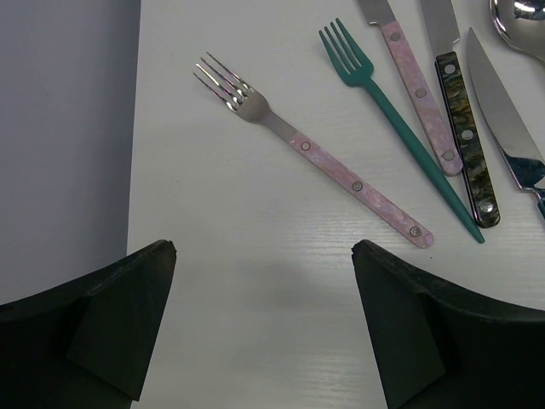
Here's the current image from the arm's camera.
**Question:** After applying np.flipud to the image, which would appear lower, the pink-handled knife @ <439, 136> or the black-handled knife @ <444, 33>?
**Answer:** the black-handled knife

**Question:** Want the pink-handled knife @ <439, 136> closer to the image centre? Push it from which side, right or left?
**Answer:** right

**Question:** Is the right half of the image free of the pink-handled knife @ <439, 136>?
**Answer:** no

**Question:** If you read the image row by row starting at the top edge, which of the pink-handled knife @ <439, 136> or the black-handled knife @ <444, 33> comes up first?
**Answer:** the black-handled knife

